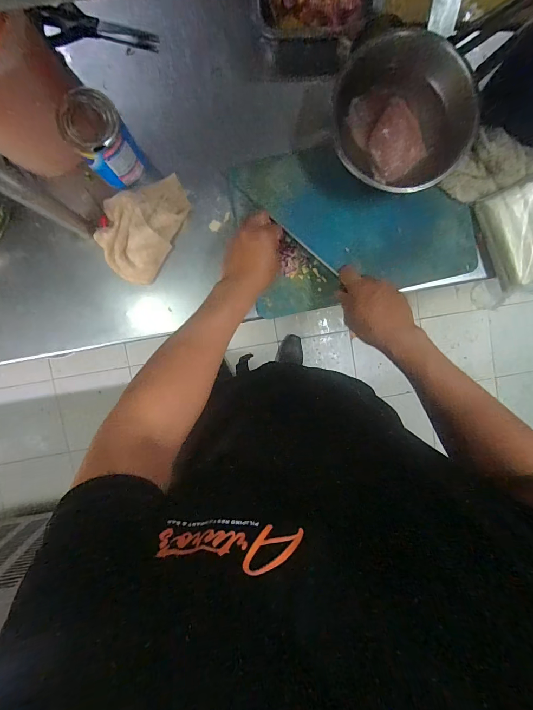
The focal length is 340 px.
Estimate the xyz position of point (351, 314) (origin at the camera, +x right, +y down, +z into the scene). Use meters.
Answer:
(0.117, -0.057, 0.469)

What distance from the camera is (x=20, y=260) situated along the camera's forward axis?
52.6 centimetres

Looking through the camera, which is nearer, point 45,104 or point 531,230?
point 45,104

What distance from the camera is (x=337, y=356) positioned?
4.391 ft

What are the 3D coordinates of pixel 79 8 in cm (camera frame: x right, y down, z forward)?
(-26.2, -48.6, 47.6)

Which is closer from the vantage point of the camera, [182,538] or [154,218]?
[182,538]

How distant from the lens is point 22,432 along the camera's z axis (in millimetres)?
1267

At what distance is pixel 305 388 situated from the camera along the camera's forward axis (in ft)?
1.883

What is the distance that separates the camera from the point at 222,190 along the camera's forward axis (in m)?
0.522

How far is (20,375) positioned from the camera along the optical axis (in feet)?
4.111

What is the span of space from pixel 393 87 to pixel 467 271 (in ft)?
0.935

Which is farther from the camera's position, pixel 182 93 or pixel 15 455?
pixel 15 455

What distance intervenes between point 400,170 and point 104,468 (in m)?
0.532

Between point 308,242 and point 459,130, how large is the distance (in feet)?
0.800

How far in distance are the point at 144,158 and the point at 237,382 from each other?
1.221 feet

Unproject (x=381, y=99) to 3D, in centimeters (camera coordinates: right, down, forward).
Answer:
(15.7, -35.1, 46.6)

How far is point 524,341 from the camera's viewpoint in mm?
1343

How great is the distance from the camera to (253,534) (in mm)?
222

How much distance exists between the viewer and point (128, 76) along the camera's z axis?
1.654 feet

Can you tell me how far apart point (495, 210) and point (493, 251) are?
0.062 m

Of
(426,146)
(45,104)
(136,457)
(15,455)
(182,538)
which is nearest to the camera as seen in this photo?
(182,538)

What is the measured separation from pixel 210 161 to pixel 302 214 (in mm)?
162

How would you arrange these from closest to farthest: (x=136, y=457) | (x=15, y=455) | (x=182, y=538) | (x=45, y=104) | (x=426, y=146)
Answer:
(x=182, y=538)
(x=136, y=457)
(x=45, y=104)
(x=426, y=146)
(x=15, y=455)
